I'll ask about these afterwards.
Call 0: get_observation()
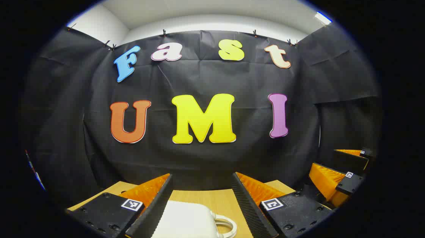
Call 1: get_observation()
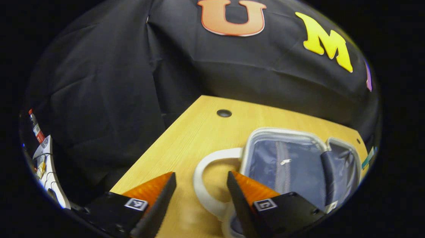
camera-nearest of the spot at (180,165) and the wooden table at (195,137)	The spot at (180,165).
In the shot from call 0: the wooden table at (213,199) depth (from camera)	485 millimetres.
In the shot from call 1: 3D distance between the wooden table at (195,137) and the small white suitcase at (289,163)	217 millimetres.
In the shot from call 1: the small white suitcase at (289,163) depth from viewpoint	173 millimetres.
